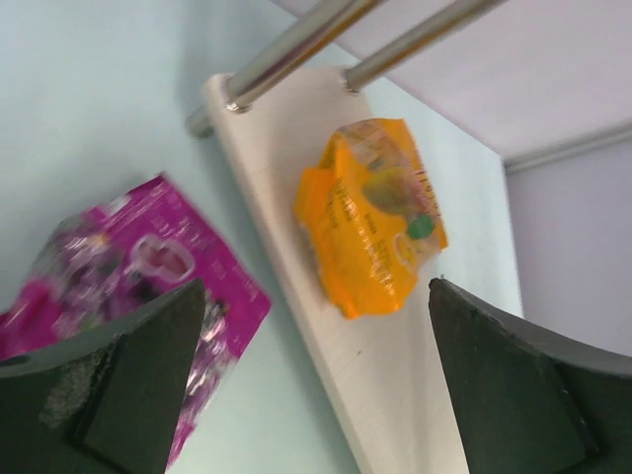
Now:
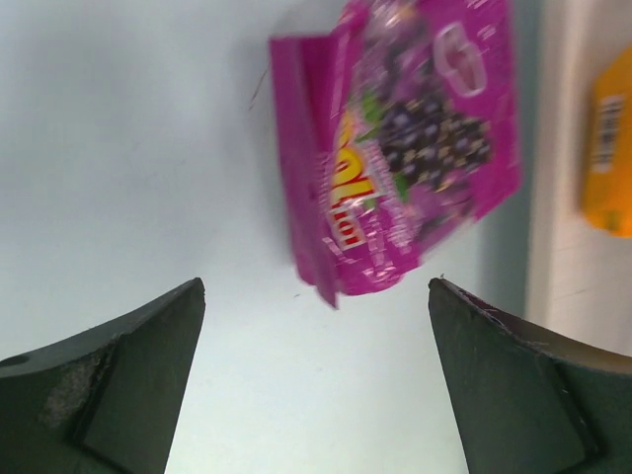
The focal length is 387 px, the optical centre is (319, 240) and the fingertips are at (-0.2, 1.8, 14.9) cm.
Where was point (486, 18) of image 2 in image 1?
[173, 220]
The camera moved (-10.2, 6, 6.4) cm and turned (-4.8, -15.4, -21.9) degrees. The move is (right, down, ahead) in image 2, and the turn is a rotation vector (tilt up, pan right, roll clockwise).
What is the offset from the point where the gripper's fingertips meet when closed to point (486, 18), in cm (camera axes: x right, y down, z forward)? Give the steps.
In image 1: (173, 220)
Lens distortion: small
Corrected for the turn = (173, 220) rotated by (4.8, 15.4, 21.9) degrees = (303, 158)
Disparity in x = 303 - 486 = -183 px
Pixels from centre = 303 - 319 = -16 px
Depth = (focal length · move right - pixels from centre · move ahead) / disparity = (387 · (-10.2) - (-16) · 6.4) / (-183) = (-3947.4 - (-102.4)) / (-183) = -3845 / (-183) = 21.0 cm
Right of the camera ≈ 9.2 cm
Down from the camera ≈ -12.2 cm
Offset = (right, down, depth) - fingertips = (9.2, -12.2, 21.0) - (-0.2, 1.8, 14.9) = (9.4, -14.0, 6.1) cm
Would closing now pinch that exact spot? no
